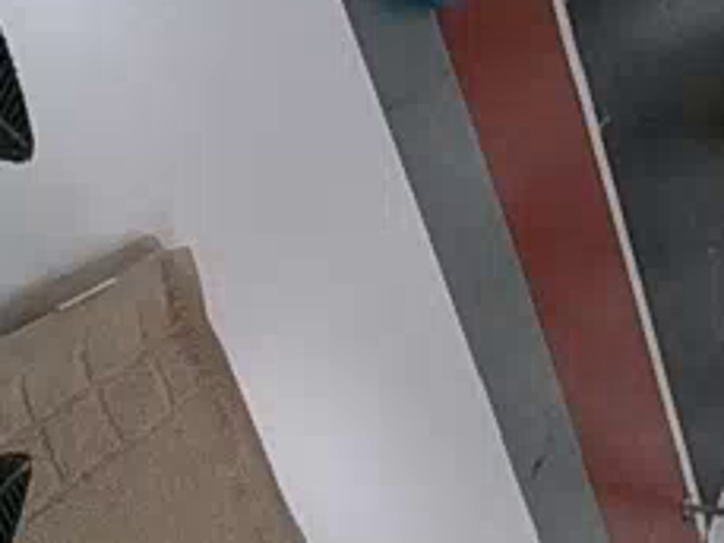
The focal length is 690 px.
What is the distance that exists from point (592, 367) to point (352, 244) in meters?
2.392

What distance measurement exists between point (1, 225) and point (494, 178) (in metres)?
2.040

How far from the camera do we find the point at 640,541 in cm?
280.7

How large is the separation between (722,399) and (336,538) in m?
4.017

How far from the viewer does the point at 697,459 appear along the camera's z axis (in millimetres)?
3439

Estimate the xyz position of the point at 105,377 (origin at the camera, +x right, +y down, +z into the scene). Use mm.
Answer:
(-110, 45, 281)

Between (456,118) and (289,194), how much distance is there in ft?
5.775

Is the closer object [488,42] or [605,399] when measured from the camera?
[488,42]

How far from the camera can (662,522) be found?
3026 mm

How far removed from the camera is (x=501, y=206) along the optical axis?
222.3 centimetres

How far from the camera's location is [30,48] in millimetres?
280

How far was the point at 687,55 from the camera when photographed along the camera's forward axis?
3940 mm

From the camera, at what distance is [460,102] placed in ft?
6.892

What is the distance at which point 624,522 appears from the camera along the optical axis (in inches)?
106.98

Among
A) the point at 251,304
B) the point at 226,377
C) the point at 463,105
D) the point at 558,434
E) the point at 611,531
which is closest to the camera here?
the point at 226,377

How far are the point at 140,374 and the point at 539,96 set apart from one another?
2425mm

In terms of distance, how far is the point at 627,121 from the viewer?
316.0 centimetres

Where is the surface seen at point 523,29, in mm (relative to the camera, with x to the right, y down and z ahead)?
(547, -832, 2471)

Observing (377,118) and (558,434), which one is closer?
(377,118)

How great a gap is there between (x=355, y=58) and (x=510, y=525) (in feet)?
1.185

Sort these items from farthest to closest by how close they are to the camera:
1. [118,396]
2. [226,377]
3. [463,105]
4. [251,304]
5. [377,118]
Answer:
[463,105] > [377,118] > [251,304] > [226,377] > [118,396]

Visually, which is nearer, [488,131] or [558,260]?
[488,131]

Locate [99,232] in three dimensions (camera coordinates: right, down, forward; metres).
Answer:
(-0.117, -0.018, 0.295)
